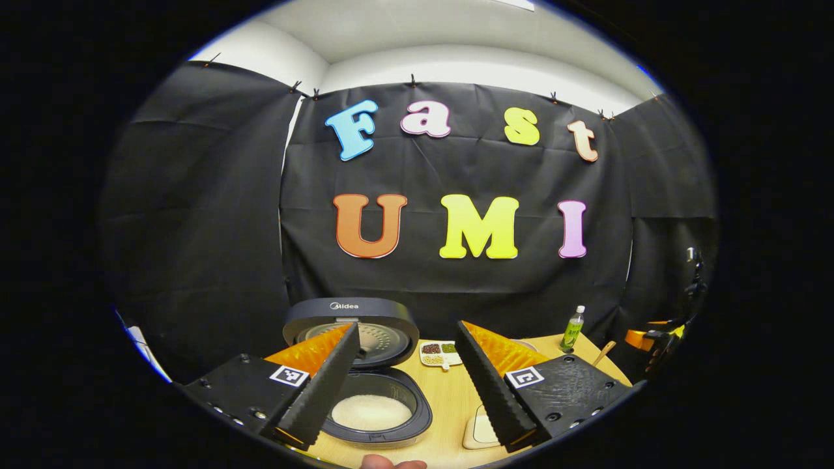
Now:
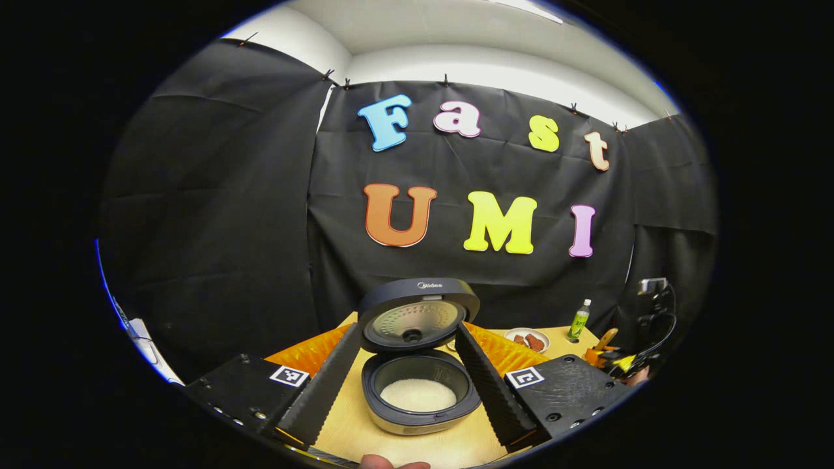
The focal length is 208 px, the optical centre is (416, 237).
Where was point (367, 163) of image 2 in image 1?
[336, 173]
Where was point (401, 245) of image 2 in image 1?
[373, 257]
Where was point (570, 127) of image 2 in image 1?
[551, 117]
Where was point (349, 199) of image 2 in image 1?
[320, 212]
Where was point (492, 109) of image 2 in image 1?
[464, 106]
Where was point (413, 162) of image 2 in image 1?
[382, 169]
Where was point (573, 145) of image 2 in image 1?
[556, 137]
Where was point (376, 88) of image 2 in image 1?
[343, 96]
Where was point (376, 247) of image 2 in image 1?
[348, 260]
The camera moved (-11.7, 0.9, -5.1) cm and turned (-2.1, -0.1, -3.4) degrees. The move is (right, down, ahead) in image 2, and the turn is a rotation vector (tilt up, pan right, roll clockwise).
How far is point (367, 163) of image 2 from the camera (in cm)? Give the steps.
Match in image 1: (336, 173)
Lens distortion: too large to triangulate
Estimated depth ≈ 90.9 cm
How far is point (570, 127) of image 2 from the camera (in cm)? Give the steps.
Match in image 1: (551, 117)
Lens distortion: too large to triangulate
Estimated depth ≈ 72.3 cm
